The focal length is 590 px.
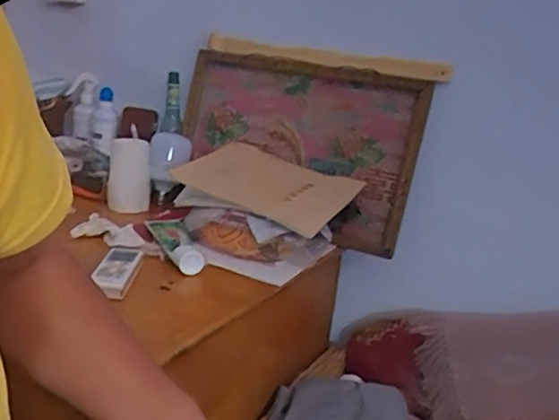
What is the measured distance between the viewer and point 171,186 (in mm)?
1034

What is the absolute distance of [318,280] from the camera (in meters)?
0.97

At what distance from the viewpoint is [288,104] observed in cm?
102.1

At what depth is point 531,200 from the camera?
2.334 feet

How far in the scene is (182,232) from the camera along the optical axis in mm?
881

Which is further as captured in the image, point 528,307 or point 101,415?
point 528,307

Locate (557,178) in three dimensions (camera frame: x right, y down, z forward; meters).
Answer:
(0.279, -0.032, 0.593)

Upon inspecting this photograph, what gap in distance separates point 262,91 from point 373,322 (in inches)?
17.33

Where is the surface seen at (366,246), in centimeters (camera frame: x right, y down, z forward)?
(13.9, 5.8, 93.8)

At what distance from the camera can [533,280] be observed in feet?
2.77

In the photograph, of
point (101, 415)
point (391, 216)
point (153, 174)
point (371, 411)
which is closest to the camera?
point (101, 415)

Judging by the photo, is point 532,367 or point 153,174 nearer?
point 532,367

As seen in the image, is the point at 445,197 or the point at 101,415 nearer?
the point at 101,415

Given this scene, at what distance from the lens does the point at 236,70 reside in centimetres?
106.4

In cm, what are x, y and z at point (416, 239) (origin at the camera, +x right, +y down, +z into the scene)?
(27.9, 5.9, 120.6)

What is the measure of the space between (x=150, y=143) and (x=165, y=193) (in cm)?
9.5

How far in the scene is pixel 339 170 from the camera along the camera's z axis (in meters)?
0.97

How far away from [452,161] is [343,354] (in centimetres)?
37.1

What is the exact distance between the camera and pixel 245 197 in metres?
0.93

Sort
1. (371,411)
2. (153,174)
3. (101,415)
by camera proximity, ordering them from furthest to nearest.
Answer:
(153,174) → (371,411) → (101,415)

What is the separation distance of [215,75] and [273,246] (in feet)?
1.32

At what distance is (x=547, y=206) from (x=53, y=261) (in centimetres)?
53.2

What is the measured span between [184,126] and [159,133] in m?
0.05
